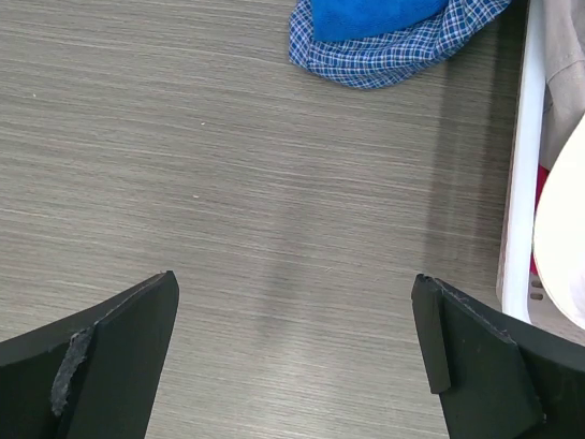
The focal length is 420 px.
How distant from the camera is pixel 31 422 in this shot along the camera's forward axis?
0.233 ft

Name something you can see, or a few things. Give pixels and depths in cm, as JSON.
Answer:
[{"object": "blue shirt", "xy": [377, 4], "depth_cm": 31.4}]

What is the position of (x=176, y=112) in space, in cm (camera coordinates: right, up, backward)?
(-10.0, 9.2, -36.8)

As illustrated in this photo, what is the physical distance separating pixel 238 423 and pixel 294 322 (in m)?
0.088

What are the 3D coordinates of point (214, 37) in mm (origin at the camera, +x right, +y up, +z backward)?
(-70, 162, -380)

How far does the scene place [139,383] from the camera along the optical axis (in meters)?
0.116

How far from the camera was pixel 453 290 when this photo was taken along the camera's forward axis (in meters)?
0.125

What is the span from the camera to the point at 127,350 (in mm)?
108

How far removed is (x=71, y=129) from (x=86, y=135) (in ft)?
0.050

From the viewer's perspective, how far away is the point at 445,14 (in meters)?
0.282

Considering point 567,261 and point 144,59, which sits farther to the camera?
point 144,59

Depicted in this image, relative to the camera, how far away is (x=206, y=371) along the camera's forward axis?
0.326 metres

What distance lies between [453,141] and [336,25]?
0.440ft

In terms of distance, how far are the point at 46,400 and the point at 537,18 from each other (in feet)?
0.987

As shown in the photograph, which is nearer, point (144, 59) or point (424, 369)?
point (424, 369)

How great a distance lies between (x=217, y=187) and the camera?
13.92 inches

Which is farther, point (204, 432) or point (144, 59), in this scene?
point (144, 59)

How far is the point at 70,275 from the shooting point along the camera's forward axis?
1.134 feet
